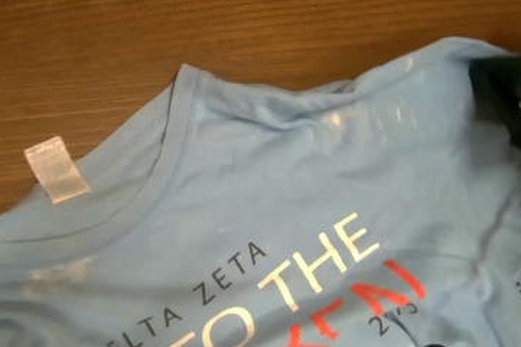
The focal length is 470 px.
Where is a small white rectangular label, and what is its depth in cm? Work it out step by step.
Position in the image: (48, 156)
Endpoints: (40, 143), (71, 196)
Span in pixels = sqrt((71 - 40)^2 + (196 - 143)^2) = 61 px
Physical span: about 4.4 cm
Depth = focal length * physical span / span in pixels = 470 * 4.4 / 61 = 33.9 cm
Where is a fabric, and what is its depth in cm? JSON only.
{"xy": [195, 311], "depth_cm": 31.9}
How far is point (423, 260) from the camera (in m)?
0.353
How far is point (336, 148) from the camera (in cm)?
36.2
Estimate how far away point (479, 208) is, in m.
0.374
